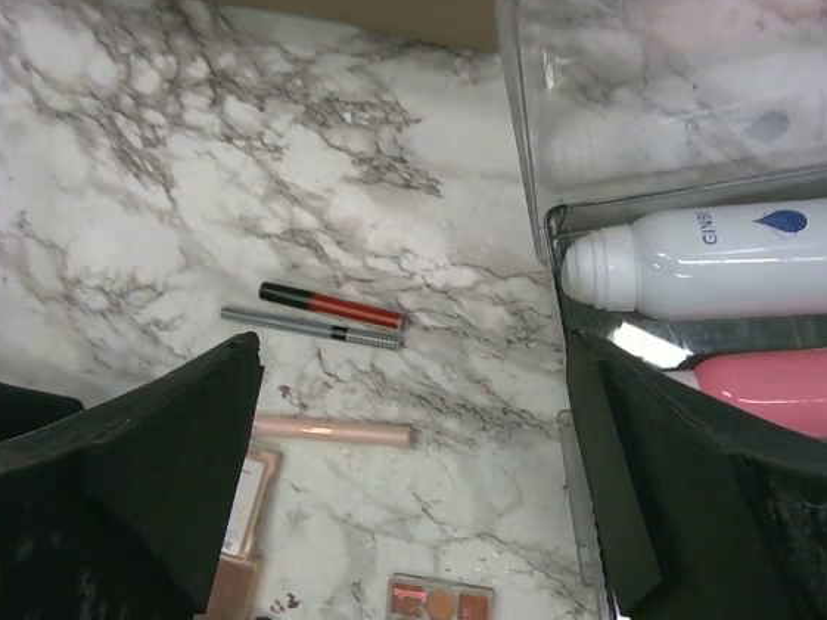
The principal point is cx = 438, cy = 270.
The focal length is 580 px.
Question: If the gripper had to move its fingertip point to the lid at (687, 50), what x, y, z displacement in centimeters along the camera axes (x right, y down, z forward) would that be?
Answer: (16.8, -16.2, 22.3)

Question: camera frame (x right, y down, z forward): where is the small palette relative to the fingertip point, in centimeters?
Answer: (-0.8, 18.4, 20.8)

